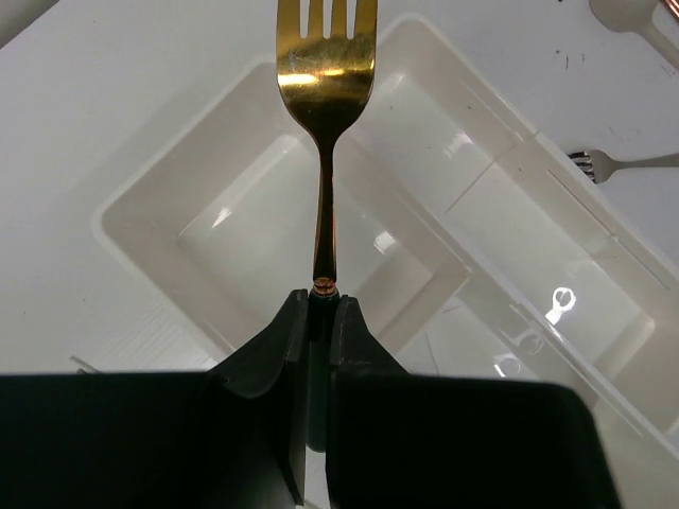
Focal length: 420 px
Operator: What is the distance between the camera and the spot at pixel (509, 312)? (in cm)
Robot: 26.3 cm.
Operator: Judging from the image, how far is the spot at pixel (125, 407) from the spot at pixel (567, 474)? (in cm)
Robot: 3.3 cm.
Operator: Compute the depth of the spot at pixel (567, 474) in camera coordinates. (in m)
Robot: 0.029 m.
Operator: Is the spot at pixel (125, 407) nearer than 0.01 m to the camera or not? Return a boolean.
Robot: False
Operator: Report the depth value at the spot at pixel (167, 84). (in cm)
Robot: 31.0 cm.
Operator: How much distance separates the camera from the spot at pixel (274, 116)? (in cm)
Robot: 29.5 cm.
